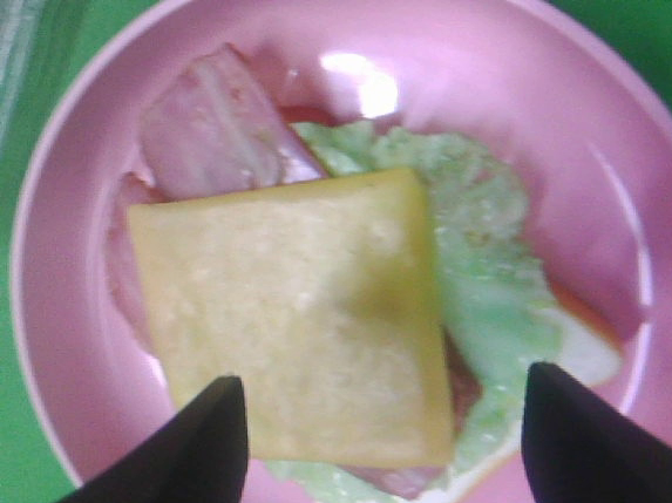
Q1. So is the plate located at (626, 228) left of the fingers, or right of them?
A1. Right.

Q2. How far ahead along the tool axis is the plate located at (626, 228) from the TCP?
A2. ~5 centimeters.

